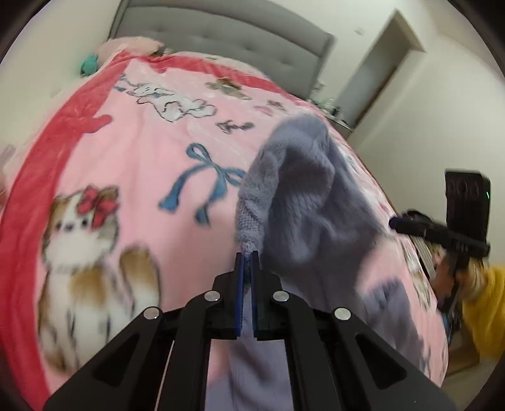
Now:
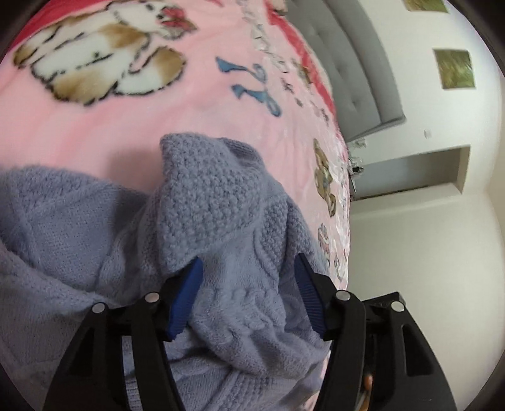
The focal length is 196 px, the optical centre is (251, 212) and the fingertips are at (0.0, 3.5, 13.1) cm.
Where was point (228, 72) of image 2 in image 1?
[179, 204]
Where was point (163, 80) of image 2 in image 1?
[155, 292]
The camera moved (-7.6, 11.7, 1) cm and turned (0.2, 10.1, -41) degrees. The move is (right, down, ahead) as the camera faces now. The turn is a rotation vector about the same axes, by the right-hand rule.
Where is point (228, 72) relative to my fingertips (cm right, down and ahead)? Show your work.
Same point in image 1: (179, 204)
Lens distortion: too large to triangulate
Depth by eye ≈ 23.2 cm
Right of the camera ≈ -3.3 cm
Down from the camera ≈ -20.6 cm
Offset = (right, down, depth) − fingertips = (-3.3, -20.6, 23.2) − (0.0, 3.5, 13.1) = (-3.3, -24.1, 10.1) cm
Between the fingers? no
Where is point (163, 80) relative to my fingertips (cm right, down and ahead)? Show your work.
Same point in image 1: (155, 292)
Lens distortion: too large to triangulate
Depth by eye ≈ 14.5 cm
Right of the camera ≈ -8.6 cm
Down from the camera ≈ -13.0 cm
Offset = (right, down, depth) − fingertips = (-8.6, -13.0, 14.5) − (0.0, 3.5, 13.1) = (-8.6, -16.5, 1.4) cm
Between the fingers? no
